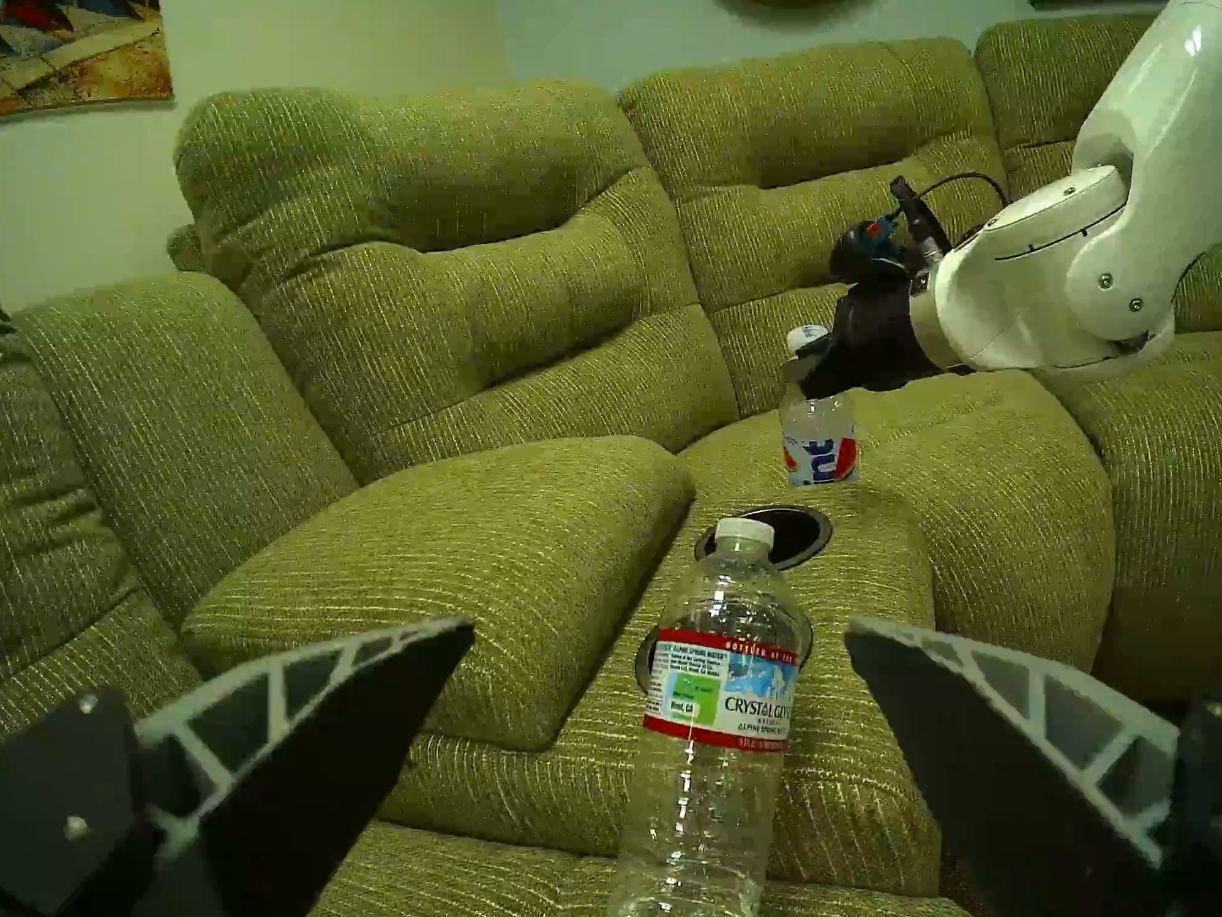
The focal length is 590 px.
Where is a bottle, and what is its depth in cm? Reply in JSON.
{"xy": [736, 636], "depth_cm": 23.3}
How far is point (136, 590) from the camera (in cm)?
41.3
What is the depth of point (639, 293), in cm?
94.5
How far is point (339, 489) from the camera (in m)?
0.687
